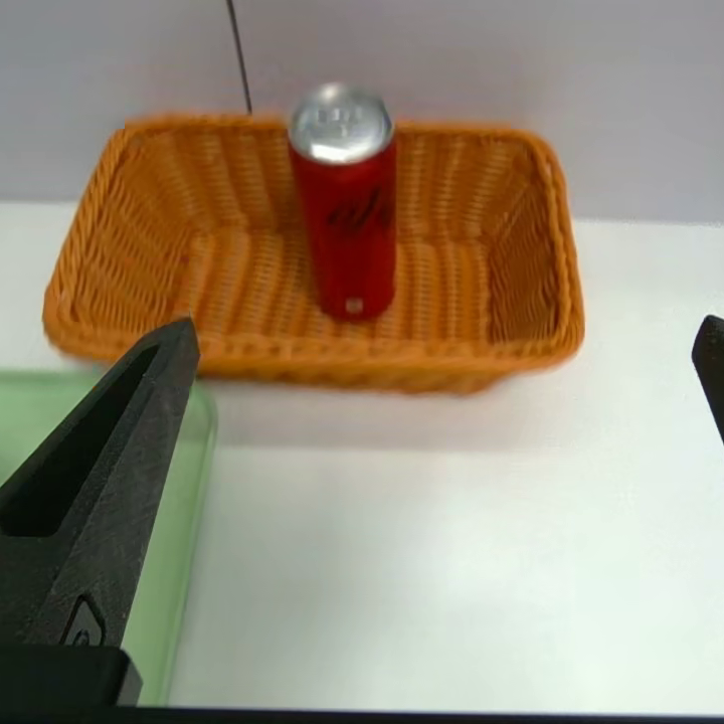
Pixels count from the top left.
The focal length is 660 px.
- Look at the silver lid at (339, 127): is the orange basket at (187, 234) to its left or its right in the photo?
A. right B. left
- B.
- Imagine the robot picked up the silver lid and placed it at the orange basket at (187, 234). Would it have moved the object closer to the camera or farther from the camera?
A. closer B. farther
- B.
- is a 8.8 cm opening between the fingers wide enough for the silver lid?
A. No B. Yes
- B.
